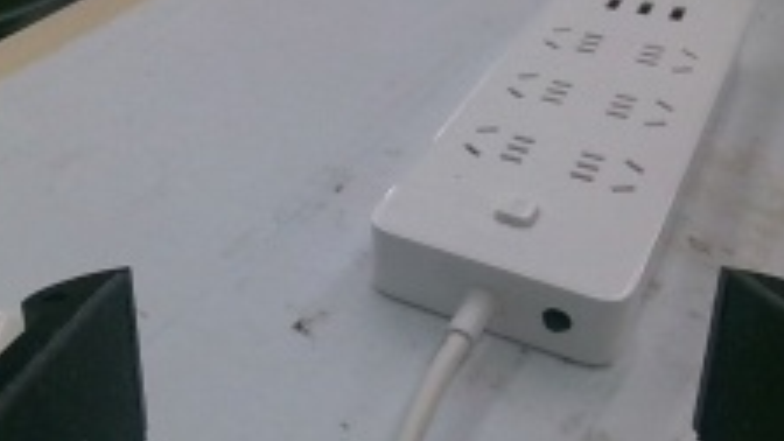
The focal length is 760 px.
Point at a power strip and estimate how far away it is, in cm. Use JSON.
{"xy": [526, 215], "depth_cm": 23.8}
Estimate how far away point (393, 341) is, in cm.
24.7
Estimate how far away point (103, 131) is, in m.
0.355
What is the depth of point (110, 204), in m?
0.312
